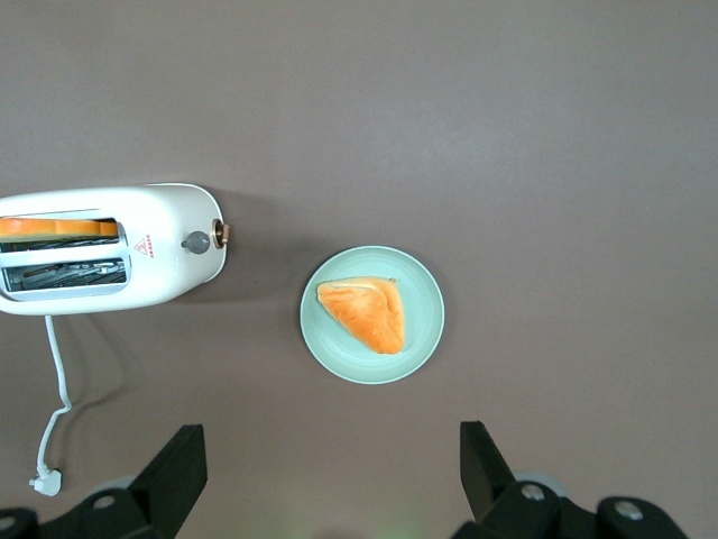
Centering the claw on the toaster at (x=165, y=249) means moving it 19.6cm left and 3.7cm up.
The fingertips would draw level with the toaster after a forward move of 29.4cm.
